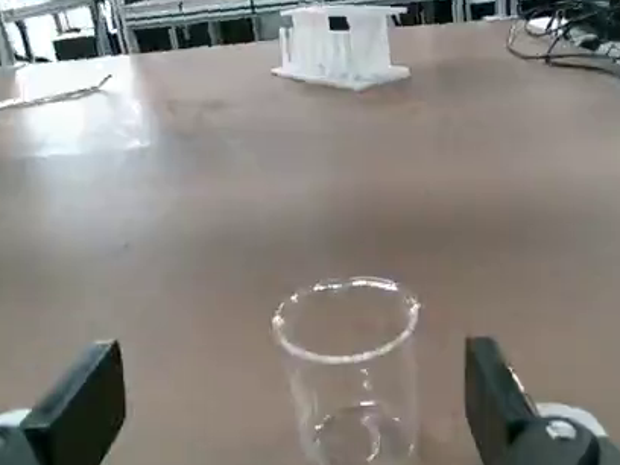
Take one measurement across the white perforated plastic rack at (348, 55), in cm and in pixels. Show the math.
True size ≈ 11.3 cm
Edges: (340, 86), (343, 4)
Apparent size = √((343 − 340)² + (86 − 4)²) = 82 px
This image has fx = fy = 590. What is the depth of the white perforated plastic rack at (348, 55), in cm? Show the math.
Depth = focal length × true size / apparent size = 590 × 11.3 / 82 = 81.3 cm
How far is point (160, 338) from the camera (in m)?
0.30
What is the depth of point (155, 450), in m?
0.23
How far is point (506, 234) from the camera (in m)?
0.37
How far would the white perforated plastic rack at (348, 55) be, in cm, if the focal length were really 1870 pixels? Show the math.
Depth = focal length × true size / apparent size = 1870 × 11.3 / 82 = 257.7 cm
